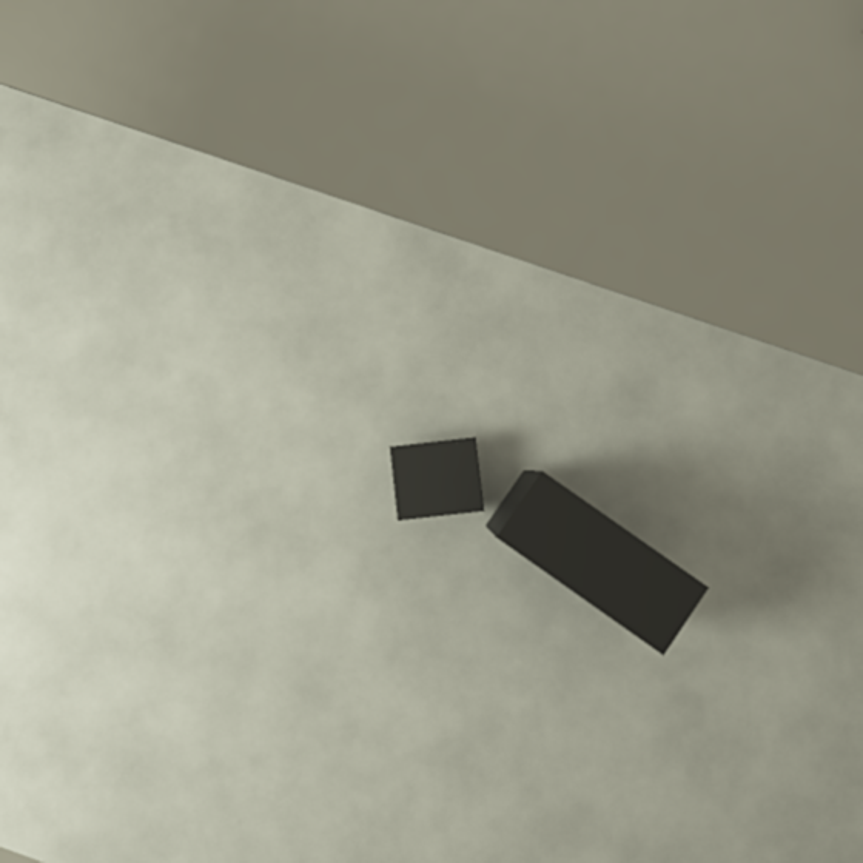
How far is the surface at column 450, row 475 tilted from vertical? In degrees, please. 90
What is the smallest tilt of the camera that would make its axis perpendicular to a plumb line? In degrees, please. 87
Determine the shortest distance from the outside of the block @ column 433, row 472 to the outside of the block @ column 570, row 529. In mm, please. 10
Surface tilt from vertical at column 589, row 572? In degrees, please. 90
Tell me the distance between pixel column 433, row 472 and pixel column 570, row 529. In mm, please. 112
